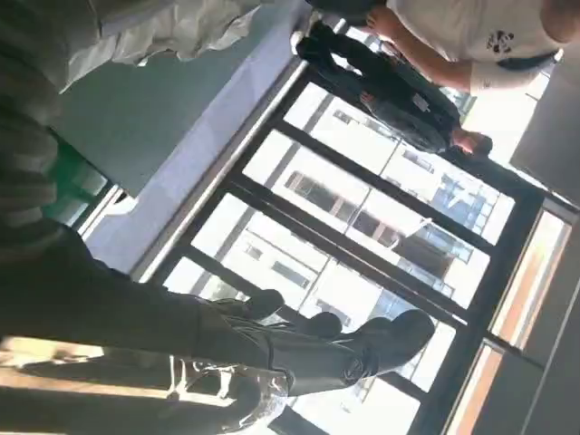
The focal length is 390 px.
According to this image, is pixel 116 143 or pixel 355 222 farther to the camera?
pixel 355 222

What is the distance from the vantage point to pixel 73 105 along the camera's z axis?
37.8cm

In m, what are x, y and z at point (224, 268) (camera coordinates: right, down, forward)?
(-0.290, 0.230, 1.792)

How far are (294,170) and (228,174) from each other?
30.8 centimetres

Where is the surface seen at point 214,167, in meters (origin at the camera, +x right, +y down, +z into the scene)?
(-0.324, -0.219, 1.745)

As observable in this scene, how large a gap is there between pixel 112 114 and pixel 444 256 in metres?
1.608

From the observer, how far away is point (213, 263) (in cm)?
180.1

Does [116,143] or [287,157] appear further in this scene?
[287,157]

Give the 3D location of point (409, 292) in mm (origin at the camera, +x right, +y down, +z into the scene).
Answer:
(522, 327, 1670)

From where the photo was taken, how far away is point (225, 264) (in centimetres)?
179.9

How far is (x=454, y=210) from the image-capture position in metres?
1.772

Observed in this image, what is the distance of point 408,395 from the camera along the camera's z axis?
5.269ft

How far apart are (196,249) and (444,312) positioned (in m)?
1.128

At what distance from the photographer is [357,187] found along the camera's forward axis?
184.0 centimetres

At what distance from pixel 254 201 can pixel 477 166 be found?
108.2 cm

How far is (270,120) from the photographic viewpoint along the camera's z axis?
1.915 metres

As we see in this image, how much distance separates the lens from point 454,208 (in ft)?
5.820

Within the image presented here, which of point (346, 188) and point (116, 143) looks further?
point (346, 188)

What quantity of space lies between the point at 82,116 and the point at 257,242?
144.3 cm

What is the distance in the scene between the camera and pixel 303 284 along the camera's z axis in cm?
176.0

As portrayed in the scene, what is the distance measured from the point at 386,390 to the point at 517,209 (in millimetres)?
1029
